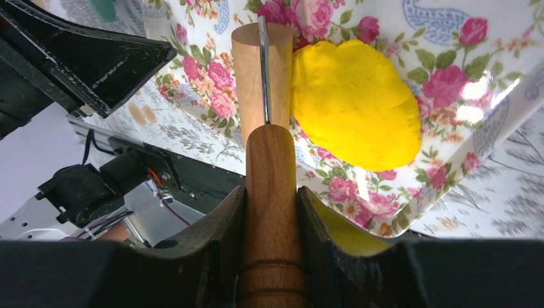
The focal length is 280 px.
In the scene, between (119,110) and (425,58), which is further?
(119,110)

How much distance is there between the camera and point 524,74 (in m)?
0.138

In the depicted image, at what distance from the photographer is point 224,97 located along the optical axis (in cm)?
28.1

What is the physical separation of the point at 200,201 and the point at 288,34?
34.4 cm

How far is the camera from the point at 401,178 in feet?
0.700

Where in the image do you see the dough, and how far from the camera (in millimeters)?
(356, 102), 183 millimeters

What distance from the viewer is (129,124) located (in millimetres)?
465

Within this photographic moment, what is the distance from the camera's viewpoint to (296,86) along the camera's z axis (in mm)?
206

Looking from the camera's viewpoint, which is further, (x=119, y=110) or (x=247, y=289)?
(x=119, y=110)

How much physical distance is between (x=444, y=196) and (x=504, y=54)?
104mm

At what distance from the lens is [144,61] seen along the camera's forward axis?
237mm

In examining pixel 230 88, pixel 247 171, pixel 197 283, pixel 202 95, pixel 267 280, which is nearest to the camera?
pixel 197 283

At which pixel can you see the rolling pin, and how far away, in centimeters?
(260, 70), 17.4 centimeters

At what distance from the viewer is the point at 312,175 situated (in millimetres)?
269

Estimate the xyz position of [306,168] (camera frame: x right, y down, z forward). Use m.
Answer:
(0.031, 0.011, 0.269)

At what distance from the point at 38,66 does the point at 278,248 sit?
218mm

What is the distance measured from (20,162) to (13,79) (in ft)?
1.814

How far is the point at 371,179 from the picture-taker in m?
0.230

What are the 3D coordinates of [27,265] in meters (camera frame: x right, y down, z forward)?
(-0.029, 0.013, 0.032)
